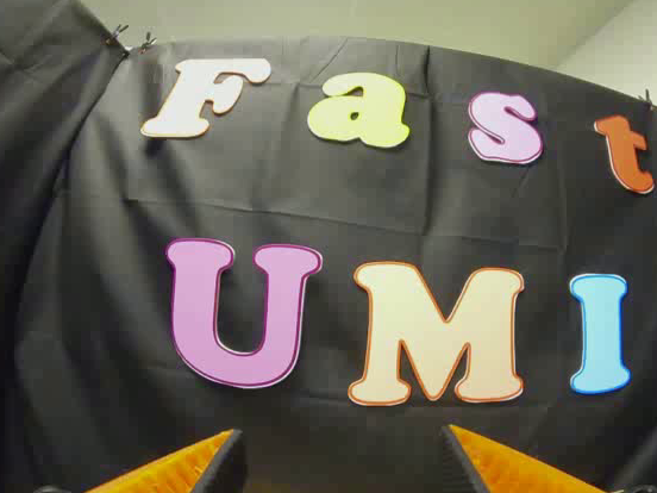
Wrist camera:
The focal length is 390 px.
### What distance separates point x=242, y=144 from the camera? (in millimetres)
760 millimetres

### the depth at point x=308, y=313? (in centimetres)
68.0 centimetres

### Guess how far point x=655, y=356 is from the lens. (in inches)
22.8 inches

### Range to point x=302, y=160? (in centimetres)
74.5 centimetres

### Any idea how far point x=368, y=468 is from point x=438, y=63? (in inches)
40.7 inches

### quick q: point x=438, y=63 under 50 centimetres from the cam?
no

